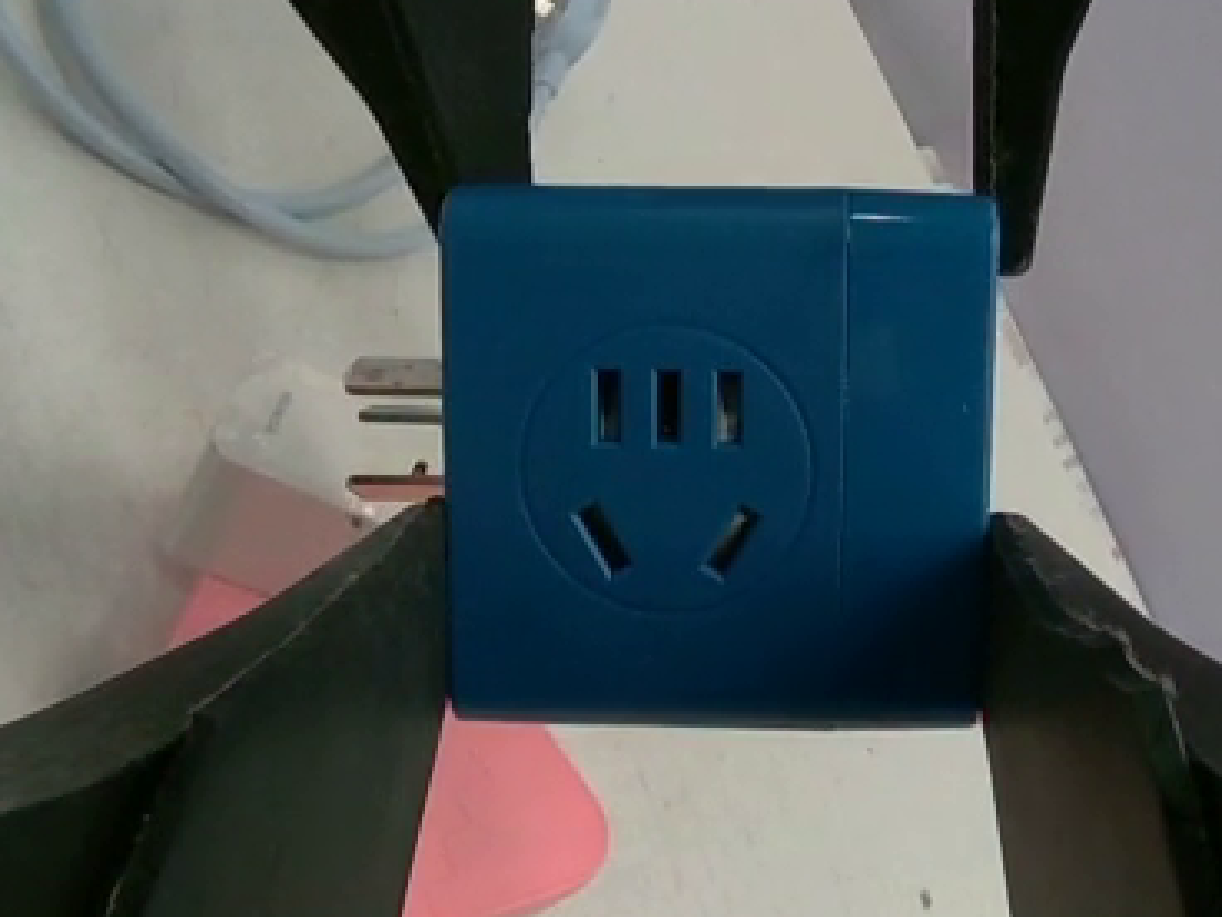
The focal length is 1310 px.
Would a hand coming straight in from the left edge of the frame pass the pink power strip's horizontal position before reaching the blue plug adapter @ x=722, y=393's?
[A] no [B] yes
B
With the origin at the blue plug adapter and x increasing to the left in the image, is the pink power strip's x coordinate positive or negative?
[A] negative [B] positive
B
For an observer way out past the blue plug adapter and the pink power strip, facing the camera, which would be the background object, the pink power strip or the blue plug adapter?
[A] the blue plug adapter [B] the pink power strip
A
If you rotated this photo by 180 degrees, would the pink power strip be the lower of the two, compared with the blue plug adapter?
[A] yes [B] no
B
